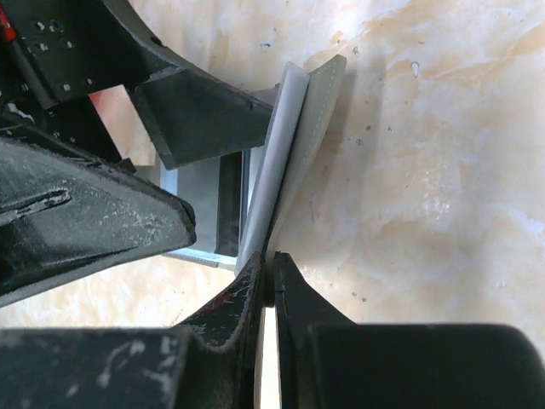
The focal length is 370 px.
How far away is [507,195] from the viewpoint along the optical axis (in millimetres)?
139

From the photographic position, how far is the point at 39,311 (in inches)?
15.46

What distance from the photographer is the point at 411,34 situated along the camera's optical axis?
0.514ft

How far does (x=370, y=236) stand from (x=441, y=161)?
0.046 metres

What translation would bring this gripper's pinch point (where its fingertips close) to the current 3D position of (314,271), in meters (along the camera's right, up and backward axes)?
(0.022, -0.014, -0.044)

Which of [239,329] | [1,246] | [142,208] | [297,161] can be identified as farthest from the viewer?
[297,161]

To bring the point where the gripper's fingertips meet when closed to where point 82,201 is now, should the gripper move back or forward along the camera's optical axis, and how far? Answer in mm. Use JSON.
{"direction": "back", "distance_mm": 48}

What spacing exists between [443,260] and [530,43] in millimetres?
89

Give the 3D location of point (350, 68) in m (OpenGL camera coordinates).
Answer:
(0.037, 0.065, -0.174)

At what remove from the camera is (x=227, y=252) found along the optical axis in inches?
8.77

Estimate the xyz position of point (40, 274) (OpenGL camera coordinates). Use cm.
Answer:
(-7.2, -2.2, -11.5)

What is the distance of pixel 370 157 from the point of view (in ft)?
0.561

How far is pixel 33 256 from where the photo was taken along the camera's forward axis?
0.117m

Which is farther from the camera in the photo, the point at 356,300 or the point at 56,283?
the point at 356,300

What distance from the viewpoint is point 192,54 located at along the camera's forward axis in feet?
0.771

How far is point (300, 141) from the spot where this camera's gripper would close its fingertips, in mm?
50

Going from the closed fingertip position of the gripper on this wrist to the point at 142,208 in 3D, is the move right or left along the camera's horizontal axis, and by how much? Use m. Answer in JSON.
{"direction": "left", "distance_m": 0.034}

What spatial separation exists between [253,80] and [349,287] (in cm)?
12.4

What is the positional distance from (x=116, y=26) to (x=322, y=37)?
99mm

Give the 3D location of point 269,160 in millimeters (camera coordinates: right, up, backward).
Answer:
(-1, 18, -155)

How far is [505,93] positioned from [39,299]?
443mm

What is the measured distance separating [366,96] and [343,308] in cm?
10.3

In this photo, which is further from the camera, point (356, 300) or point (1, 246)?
point (356, 300)

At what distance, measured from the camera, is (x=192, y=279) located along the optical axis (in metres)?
0.249

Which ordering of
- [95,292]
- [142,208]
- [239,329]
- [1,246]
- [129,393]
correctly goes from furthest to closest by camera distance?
[95,292], [1,246], [142,208], [239,329], [129,393]

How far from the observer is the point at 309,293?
0.097 m

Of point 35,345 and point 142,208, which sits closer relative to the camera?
point 35,345
